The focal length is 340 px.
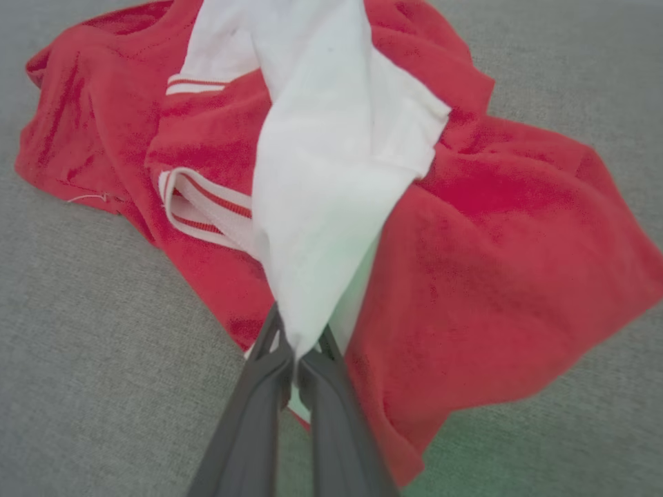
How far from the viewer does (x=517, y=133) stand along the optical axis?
118mm

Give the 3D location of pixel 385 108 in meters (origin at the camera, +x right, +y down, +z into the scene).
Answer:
(0.017, -0.045, 0.111)

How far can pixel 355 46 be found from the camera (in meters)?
0.106

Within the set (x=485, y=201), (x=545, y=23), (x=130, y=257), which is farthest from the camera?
(x=545, y=23)

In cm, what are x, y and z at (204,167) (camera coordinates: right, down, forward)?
(-5.2, -3.3, 13.4)

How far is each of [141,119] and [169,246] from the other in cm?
6.4

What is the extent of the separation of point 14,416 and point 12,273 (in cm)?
6.6

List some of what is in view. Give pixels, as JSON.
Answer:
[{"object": "white sleeve", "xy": [327, 172]}]

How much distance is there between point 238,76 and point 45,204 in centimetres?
12.0

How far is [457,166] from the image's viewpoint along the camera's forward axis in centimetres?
10.6

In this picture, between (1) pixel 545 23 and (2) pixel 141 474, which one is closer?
(2) pixel 141 474

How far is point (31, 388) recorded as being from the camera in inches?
4.96

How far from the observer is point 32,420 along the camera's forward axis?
122 millimetres

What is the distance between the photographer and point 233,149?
0.443 feet

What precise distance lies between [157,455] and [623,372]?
0.555 feet

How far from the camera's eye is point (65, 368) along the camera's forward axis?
12.9cm

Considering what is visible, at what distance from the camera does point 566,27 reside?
0.221m

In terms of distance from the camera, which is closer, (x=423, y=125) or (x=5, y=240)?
(x=423, y=125)
